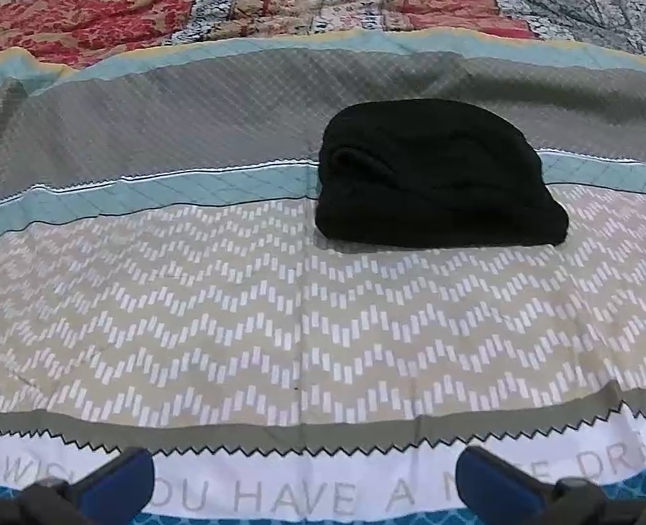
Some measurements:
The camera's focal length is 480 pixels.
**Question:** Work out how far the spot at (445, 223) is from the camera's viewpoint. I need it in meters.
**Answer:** The camera is 0.379 m from the spot at (445, 223).

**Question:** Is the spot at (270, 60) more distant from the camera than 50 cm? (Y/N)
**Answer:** Y.

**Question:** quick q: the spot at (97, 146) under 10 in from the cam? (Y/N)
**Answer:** N.

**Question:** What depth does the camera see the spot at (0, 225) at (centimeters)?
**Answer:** Approximately 50.0 cm.

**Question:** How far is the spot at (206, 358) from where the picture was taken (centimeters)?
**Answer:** The spot at (206, 358) sits about 29.9 cm away.

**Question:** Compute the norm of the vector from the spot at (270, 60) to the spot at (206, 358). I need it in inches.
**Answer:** Roughly 19.0 in.

